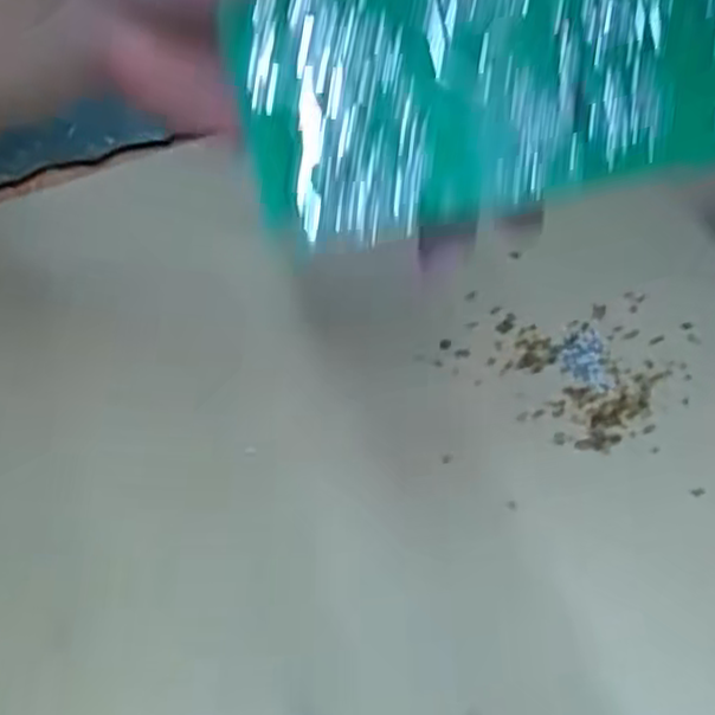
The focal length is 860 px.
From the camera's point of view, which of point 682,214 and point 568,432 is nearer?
point 568,432

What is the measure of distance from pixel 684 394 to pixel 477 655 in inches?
4.47

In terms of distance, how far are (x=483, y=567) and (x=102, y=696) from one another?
4.59 inches

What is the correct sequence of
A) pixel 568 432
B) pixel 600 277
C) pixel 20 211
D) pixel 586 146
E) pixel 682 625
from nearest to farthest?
pixel 586 146 < pixel 682 625 < pixel 568 432 < pixel 600 277 < pixel 20 211

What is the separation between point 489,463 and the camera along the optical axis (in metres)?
0.280

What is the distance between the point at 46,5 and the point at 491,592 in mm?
211

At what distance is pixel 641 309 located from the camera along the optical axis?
0.311 meters

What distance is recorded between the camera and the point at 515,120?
0.710 ft

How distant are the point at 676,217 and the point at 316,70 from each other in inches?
6.85

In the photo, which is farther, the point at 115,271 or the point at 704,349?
the point at 115,271

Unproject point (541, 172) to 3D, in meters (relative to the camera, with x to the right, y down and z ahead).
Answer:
(0.047, -0.047, 0.217)

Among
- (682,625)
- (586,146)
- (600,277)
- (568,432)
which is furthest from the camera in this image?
(600,277)

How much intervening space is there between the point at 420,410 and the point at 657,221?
0.390 ft

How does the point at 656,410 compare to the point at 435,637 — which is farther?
the point at 656,410

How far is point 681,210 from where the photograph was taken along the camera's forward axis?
321 mm

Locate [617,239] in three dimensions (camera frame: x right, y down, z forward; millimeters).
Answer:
(99, -45, 323)

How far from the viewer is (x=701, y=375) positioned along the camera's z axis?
0.960 ft

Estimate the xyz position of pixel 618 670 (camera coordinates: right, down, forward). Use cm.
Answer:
(7.3, 8.8, 24.0)

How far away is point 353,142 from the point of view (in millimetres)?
211

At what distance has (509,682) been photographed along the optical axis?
240 millimetres

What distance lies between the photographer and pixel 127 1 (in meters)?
0.231

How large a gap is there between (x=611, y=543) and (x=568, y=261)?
0.113 metres

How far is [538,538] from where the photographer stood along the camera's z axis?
26.5 cm
